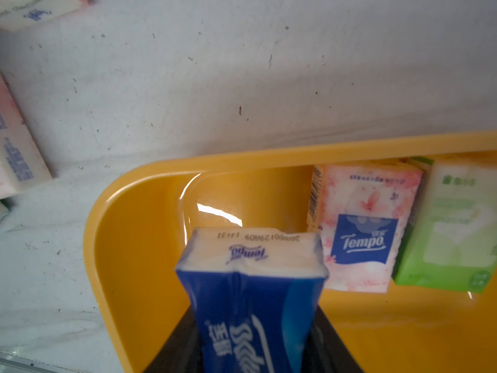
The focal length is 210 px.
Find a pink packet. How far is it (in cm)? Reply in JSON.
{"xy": [367, 228], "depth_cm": 11.7}
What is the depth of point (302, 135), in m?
0.136
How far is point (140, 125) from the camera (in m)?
0.140
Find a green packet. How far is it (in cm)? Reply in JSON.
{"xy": [462, 222], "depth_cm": 11.2}
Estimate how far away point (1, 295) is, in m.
0.197
